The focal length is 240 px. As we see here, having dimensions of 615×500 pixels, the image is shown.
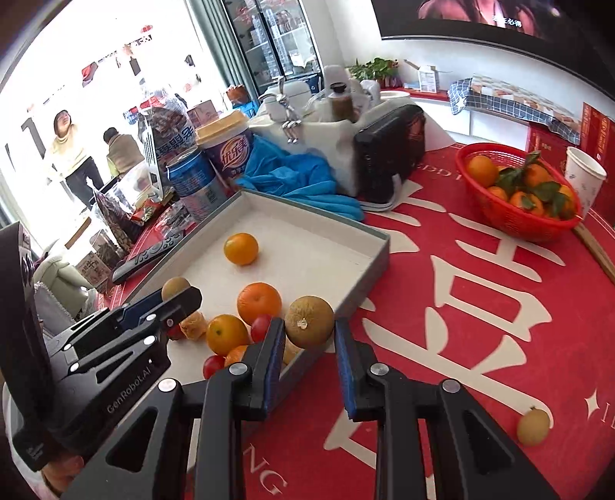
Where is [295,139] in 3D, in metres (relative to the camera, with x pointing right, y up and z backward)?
(-0.017, 0.145, -0.251)

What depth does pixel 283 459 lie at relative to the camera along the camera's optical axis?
11.9 cm

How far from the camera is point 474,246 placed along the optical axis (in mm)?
188

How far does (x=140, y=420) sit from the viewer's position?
0.047m

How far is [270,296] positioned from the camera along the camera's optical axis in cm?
17.5

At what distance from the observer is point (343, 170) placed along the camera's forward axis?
24.9 cm

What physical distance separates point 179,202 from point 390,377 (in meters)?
0.425

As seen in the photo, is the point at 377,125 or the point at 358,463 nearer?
the point at 358,463

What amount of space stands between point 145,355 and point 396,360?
0.154 metres

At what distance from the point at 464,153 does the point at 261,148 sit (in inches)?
10.16

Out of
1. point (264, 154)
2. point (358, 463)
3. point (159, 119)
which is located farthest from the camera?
point (159, 119)

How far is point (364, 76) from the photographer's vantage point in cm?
129.9

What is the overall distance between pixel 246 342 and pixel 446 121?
1.594 meters

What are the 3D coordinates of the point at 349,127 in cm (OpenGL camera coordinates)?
(4.2, 14.1, -21.5)

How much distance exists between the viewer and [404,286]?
0.185 m

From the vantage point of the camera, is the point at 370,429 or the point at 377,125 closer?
the point at 370,429

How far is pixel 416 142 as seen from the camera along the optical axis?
10.39 inches
